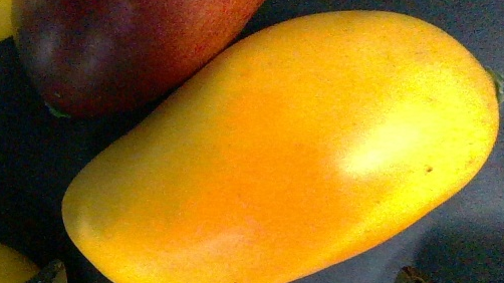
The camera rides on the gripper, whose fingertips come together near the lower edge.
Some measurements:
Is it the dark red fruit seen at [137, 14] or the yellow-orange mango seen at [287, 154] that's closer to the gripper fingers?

The yellow-orange mango

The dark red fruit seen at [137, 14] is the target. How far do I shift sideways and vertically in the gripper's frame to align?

Left by 2.1 cm, up by 5.9 cm

